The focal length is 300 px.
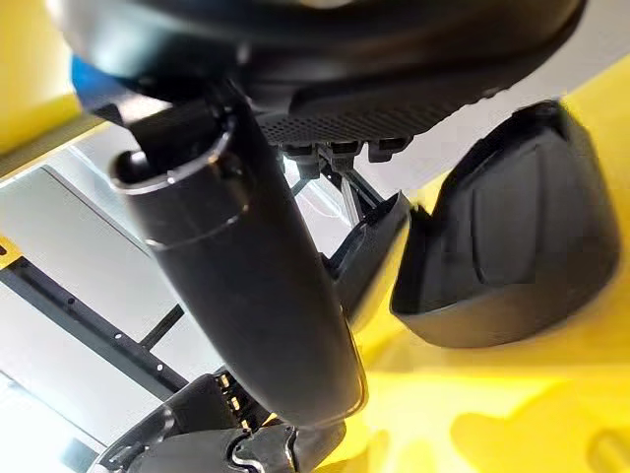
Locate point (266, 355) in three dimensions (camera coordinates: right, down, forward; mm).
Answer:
(-11, 24, 66)

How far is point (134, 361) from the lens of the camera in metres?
0.455

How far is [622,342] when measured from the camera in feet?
0.444

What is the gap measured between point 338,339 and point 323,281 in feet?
0.051

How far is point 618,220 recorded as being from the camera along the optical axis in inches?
6.71

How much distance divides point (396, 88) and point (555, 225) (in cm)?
15.8

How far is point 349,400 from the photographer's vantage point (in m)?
0.083

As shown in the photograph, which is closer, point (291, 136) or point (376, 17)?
point (376, 17)

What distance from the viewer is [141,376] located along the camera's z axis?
1.484 ft

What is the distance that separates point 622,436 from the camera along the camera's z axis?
0.113 meters

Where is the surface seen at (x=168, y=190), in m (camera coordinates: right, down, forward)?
(-0.023, -0.009, 0.048)

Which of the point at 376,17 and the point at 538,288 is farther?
the point at 538,288

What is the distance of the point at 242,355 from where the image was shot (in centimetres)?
6.6

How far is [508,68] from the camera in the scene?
0.051 m

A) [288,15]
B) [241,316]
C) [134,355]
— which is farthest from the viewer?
[134,355]

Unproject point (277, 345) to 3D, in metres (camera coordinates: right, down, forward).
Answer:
(-0.008, 0.022, 0.066)

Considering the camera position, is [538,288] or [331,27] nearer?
[331,27]

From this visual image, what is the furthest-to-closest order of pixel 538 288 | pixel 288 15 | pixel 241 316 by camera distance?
pixel 538 288, pixel 241 316, pixel 288 15

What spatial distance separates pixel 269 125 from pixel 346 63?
0.023 meters

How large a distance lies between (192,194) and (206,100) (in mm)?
16

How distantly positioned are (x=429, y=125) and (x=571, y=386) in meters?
0.153

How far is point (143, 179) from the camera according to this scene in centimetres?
5.3
